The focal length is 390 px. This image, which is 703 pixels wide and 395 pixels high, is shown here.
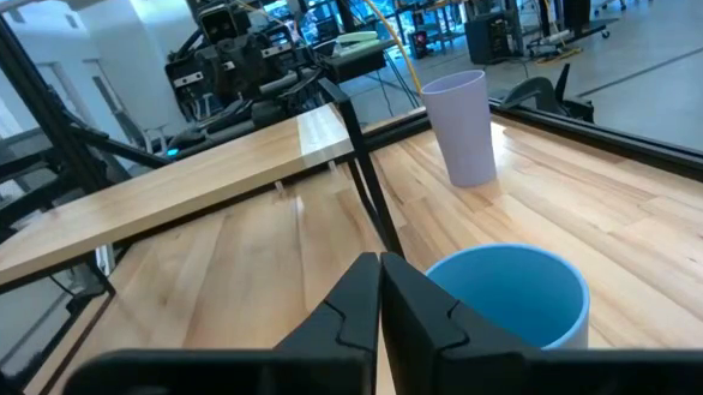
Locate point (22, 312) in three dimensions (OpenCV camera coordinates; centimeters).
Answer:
(-46.7, 16.3, 53.7)

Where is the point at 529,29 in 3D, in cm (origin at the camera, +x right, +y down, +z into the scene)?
(176.1, -166.1, 385.1)

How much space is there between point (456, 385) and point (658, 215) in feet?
1.27

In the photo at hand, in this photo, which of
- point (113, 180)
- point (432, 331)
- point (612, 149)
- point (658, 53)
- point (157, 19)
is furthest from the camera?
point (157, 19)

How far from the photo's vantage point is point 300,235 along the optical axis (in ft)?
1.76

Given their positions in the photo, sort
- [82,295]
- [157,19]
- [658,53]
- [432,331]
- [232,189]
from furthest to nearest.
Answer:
[157,19]
[658,53]
[82,295]
[232,189]
[432,331]

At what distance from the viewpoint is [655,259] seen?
30.0cm

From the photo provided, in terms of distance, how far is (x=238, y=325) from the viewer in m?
0.40

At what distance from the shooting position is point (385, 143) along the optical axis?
760 mm

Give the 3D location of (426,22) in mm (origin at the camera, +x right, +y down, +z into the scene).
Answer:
(757, -1773, 3939)

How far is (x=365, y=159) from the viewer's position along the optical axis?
35.3 cm

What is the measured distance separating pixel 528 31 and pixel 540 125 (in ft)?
12.77

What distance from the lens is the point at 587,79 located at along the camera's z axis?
277.3 cm

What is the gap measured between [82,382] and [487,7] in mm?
4470

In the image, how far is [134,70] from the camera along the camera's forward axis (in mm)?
3375

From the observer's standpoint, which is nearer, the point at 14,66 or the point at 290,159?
the point at 290,159

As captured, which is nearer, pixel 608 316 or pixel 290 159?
pixel 608 316

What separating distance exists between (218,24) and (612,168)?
53.7cm

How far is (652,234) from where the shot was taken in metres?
0.33

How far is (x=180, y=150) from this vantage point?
3.658ft

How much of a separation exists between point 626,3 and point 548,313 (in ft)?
18.62

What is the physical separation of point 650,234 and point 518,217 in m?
0.11

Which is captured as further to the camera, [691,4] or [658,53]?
[691,4]
